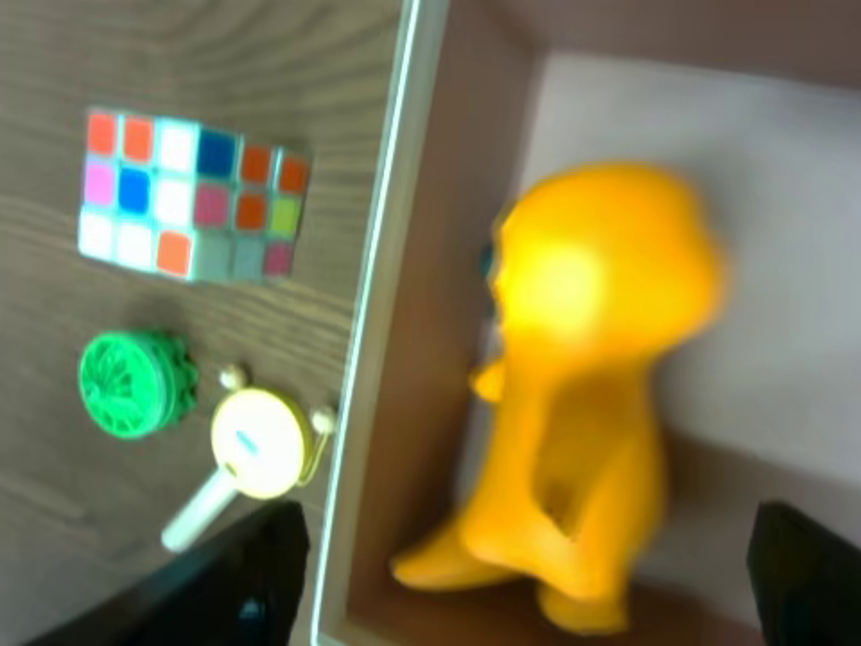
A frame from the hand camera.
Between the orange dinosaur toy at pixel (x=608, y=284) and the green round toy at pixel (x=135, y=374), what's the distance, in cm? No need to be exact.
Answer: Roughly 24 cm
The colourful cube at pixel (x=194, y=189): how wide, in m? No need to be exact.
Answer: Roughly 0.05 m
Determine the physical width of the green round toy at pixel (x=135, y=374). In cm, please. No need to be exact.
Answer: Roughly 5 cm
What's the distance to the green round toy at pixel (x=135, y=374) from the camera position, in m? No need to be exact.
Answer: Roughly 0.27 m
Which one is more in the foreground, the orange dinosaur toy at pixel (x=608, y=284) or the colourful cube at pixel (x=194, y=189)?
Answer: The orange dinosaur toy
